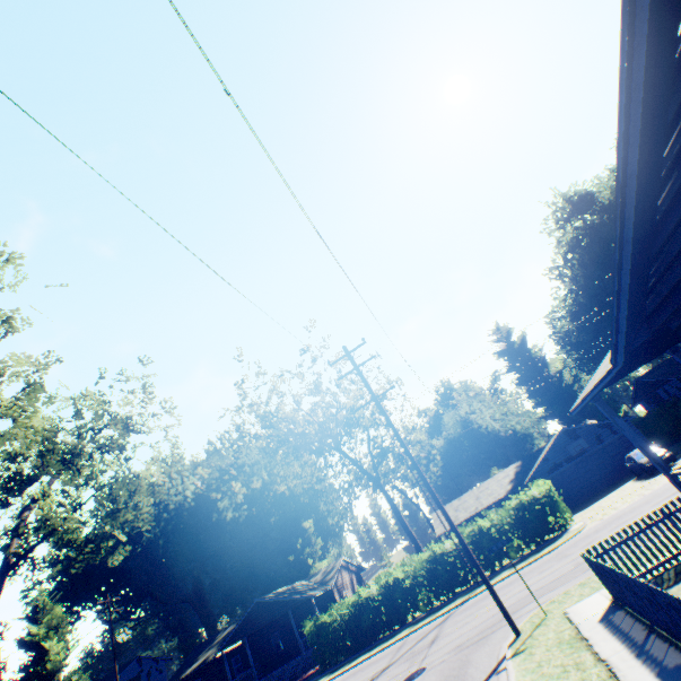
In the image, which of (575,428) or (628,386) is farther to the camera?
(628,386)

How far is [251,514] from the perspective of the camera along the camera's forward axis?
5335 centimetres

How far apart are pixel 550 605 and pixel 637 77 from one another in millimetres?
14528

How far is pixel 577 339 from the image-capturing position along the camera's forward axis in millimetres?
49151

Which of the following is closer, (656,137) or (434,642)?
(656,137)

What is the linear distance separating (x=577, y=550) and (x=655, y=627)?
1136cm

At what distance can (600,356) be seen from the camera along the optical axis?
176 ft

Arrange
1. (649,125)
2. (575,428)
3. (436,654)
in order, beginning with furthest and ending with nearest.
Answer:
(575,428), (436,654), (649,125)

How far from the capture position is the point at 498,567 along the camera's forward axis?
24.3 metres

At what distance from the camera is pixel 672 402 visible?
33869 mm

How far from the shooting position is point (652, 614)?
6.99 meters

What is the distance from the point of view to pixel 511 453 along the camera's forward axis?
65.6m

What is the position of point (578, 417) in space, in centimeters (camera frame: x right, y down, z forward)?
(3114, 1007, 4672)

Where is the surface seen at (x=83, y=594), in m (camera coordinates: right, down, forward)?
(-38.51, 38.09, 53.61)

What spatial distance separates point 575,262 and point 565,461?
2994cm

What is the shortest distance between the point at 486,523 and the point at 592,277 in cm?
3771

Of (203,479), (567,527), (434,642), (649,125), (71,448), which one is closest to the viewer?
(649,125)

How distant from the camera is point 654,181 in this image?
4773mm

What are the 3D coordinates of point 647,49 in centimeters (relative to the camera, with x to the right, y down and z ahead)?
(304, -288, 361)

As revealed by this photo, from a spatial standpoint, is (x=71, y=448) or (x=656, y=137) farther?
(x=71, y=448)

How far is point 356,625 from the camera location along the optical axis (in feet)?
80.6

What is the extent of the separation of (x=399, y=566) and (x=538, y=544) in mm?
20561

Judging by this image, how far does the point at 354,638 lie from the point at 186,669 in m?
26.5
